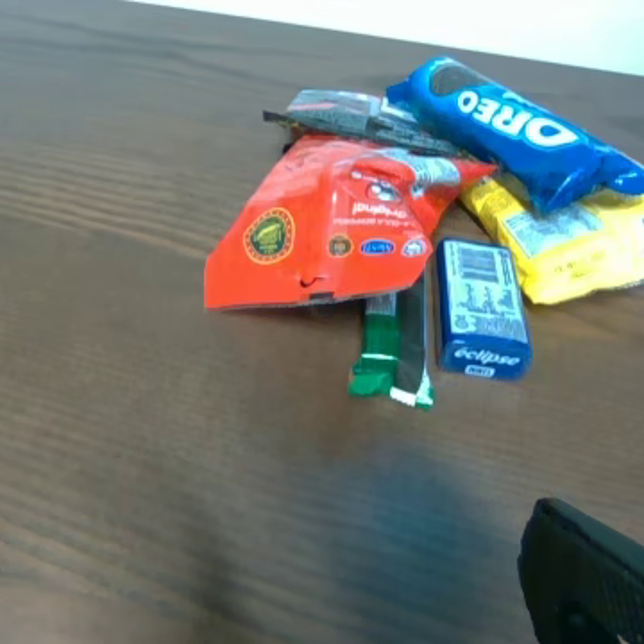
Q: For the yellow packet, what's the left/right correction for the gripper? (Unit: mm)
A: right 187
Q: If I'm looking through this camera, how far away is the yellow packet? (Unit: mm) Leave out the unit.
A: 297
